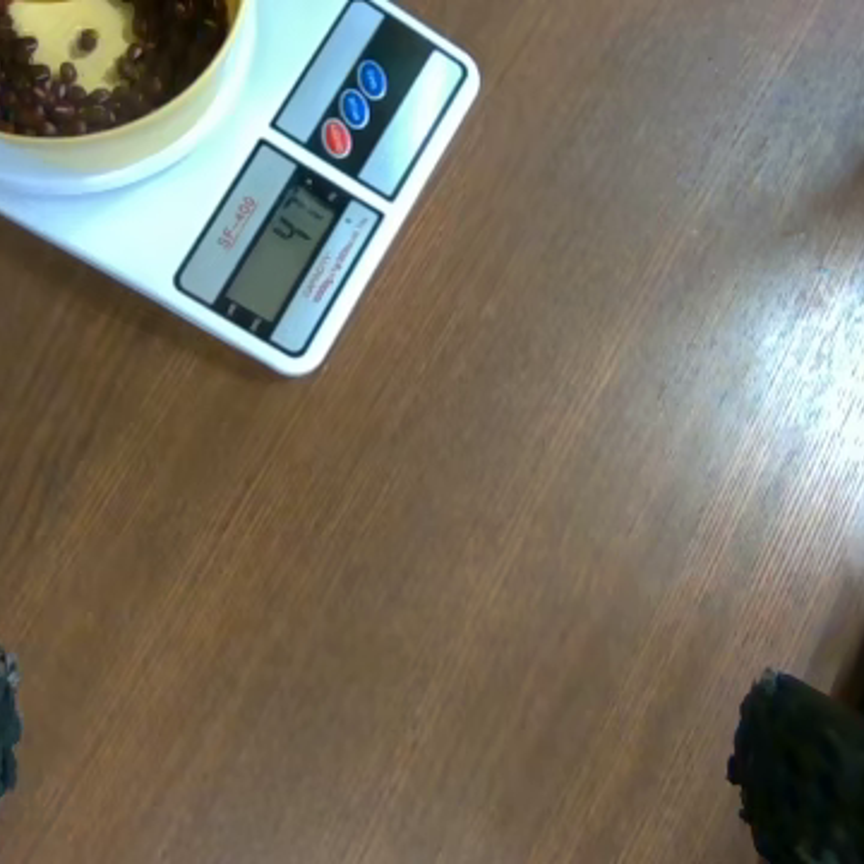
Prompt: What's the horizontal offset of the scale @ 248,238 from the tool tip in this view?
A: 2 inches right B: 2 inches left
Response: B

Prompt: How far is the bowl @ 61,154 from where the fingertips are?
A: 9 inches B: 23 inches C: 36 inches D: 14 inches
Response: A

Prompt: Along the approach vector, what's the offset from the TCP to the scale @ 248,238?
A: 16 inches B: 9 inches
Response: B

